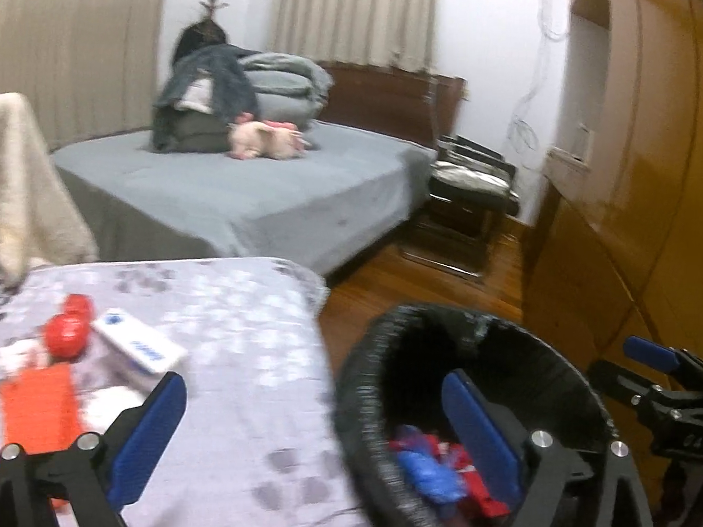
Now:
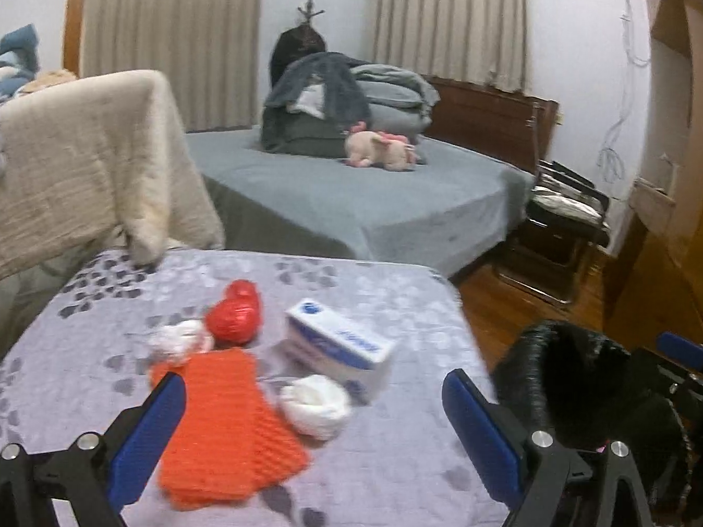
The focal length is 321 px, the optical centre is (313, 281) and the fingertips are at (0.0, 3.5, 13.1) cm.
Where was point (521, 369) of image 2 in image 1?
[360, 366]
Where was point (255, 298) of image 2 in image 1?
[86, 311]
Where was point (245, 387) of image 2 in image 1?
[62, 402]
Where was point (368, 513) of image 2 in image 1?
out of view
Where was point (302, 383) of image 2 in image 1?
[98, 395]
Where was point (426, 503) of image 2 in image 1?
[233, 521]
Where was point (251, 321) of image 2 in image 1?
[79, 335]
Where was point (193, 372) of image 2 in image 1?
[24, 390]
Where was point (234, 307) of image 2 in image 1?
[64, 323]
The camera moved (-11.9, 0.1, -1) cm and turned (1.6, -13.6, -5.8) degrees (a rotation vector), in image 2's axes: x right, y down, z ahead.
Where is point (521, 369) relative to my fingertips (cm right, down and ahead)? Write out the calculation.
Same point in image 1: (360, 366)
Lens distortion: too large to triangulate
Depth ≈ 26.9 cm
Right of the camera ≈ 21.3 cm
Down from the camera ≈ 9.1 cm
From the fingertips = (right, down, depth) - fingertips = (21.3, 9.1, 26.9) - (0.0, 3.5, 13.1) = (21.3, 5.6, 13.8) cm
Between the fingers? no
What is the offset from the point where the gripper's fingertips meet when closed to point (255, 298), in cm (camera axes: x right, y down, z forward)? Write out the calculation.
Same point in image 1: (86, 311)
Lens distortion: too large to triangulate
Depth ≈ 34.8 cm
Right of the camera = (x - centre x) · depth / focal length = (255 - 313) · 34.8 / 321 = -6.3 cm
Down from the camera = (y - centre y) · depth / focal length = (298 - 281) · 34.8 / 321 = 1.8 cm
From the fingertips = (right, down, depth) - fingertips = (-6.3, 1.8, 34.8) - (0.0, 3.5, 13.1) = (-6.3, -1.7, 21.7) cm
Between the fingers? no
